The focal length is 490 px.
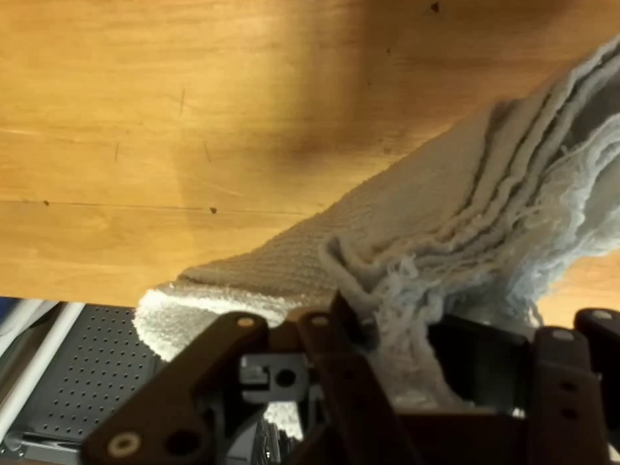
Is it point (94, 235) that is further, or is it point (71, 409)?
point (71, 409)

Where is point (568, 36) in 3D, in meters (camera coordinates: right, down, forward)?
(0.117, -0.089, 0.230)

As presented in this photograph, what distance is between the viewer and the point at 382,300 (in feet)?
0.449

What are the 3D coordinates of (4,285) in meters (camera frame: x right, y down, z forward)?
(-0.315, 0.055, 0.479)

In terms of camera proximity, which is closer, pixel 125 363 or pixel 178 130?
pixel 178 130

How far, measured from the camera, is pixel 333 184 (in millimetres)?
318

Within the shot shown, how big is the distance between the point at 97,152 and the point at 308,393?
0.859 feet

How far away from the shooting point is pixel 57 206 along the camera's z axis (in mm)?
368

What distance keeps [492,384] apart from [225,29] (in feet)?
0.691

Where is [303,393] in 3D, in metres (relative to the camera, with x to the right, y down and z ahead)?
(-0.002, 0.040, 0.121)

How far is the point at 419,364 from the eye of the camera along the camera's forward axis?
0.403 feet

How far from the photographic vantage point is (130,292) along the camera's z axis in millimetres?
456

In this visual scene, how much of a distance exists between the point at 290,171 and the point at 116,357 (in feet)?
3.053

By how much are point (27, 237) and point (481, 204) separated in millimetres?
391

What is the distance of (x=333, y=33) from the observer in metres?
0.239

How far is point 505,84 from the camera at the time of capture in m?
0.252

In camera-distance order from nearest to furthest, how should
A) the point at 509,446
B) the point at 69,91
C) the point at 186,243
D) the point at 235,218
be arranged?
the point at 509,446 < the point at 69,91 < the point at 235,218 < the point at 186,243

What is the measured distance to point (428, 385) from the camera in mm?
119

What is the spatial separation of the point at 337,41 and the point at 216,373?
0.190m

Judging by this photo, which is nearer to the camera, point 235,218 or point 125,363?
point 235,218

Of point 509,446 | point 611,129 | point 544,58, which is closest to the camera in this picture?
point 509,446

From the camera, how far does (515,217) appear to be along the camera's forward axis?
14.8 cm

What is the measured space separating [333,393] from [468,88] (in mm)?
209
